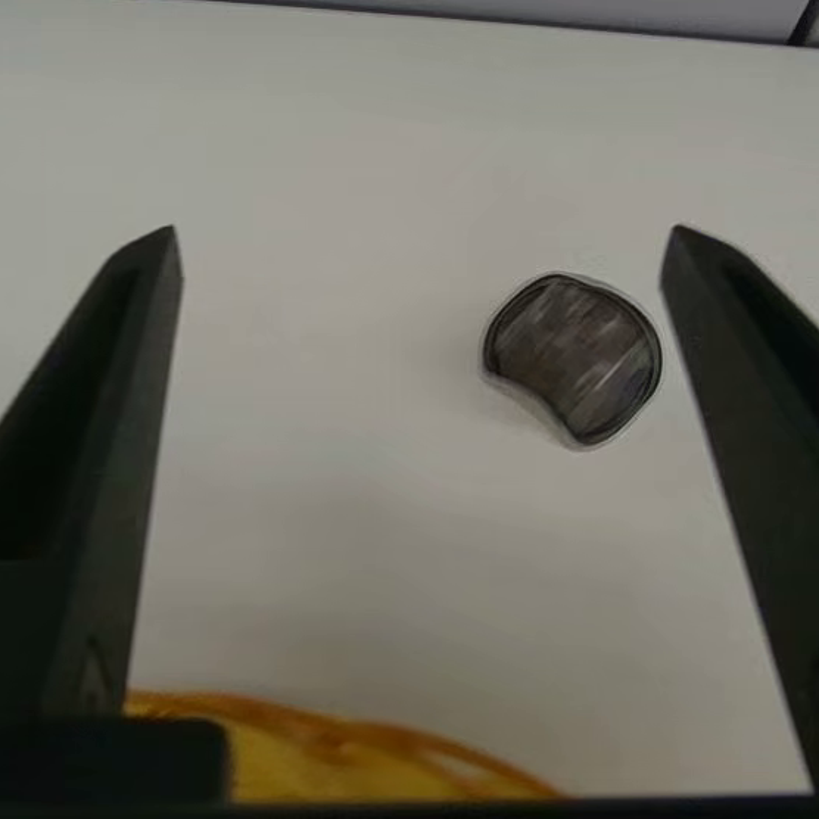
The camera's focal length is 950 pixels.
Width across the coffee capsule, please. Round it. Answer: about 3 cm
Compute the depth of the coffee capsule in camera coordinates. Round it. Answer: about 18 cm
